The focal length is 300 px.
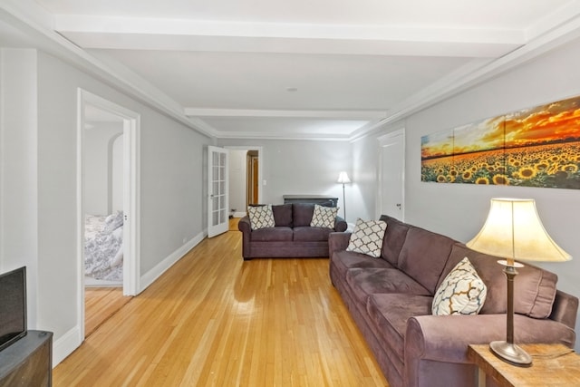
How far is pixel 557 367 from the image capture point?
135cm

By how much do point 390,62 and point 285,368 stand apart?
107 inches

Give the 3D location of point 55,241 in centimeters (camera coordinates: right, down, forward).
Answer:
(-174, 36, 221)

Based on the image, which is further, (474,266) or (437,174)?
(437,174)

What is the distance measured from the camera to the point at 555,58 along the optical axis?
7.00 feet

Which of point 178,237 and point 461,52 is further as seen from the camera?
point 178,237

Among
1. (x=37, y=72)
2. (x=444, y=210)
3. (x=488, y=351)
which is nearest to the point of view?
(x=488, y=351)

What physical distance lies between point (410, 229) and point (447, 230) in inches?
23.8

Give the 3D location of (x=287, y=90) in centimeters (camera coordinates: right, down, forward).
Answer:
(-3, -126, 363)

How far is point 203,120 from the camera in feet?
17.6

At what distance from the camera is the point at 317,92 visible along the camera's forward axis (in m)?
3.74

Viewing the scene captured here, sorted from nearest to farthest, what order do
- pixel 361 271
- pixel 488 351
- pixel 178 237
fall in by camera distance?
pixel 488 351, pixel 361 271, pixel 178 237

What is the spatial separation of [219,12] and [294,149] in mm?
5602

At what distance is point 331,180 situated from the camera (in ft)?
24.9

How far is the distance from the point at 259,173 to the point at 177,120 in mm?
2924

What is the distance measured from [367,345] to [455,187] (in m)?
1.95

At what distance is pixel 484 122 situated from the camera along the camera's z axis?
2.82 m

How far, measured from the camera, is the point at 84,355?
2.31m

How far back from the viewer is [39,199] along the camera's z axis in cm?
204

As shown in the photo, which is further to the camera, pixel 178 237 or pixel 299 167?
pixel 299 167

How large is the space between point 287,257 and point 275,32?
367 cm

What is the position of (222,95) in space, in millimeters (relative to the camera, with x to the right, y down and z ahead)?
(-885, -1283, 3893)

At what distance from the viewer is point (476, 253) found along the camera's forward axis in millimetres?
2162
